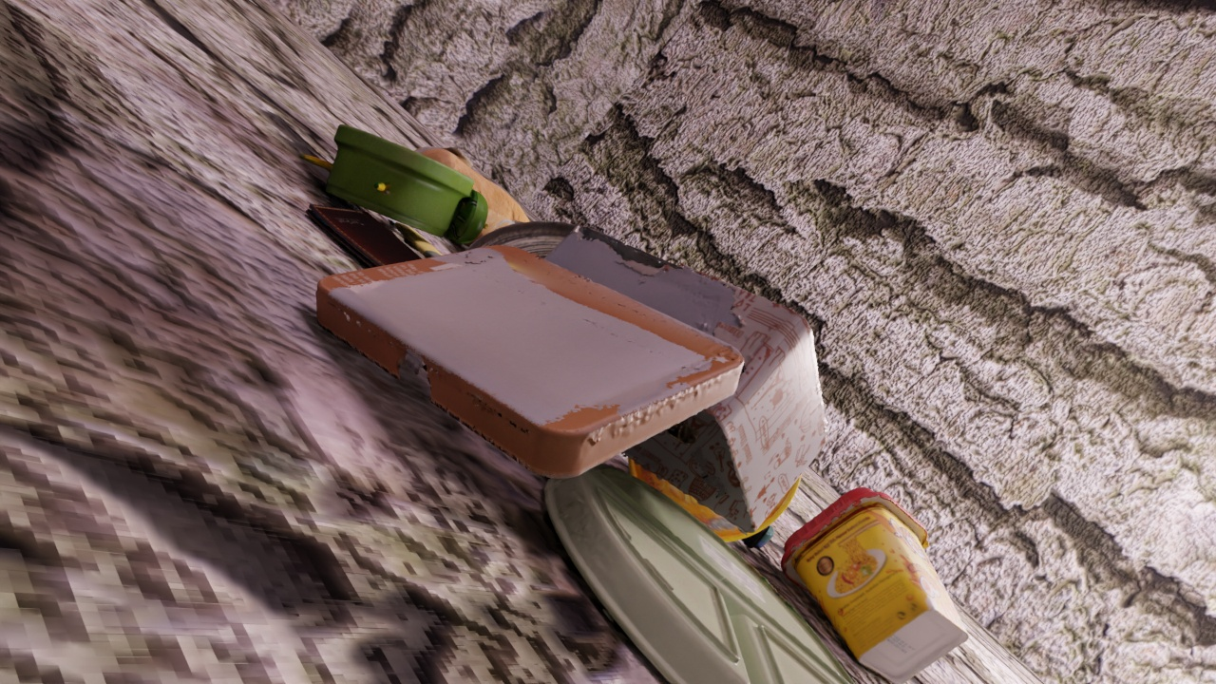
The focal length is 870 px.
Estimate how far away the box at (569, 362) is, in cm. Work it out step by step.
Endpoints: (321, 281), (801, 475)
Actual size ≈ 28.1 cm
Apparent size = √((801 − 321)² + (475 − 281)²) = 518 px
Distance = focal length × actual size ÷ apparent size = 870 × 28.1 ÷ 518 = 47.2 cm
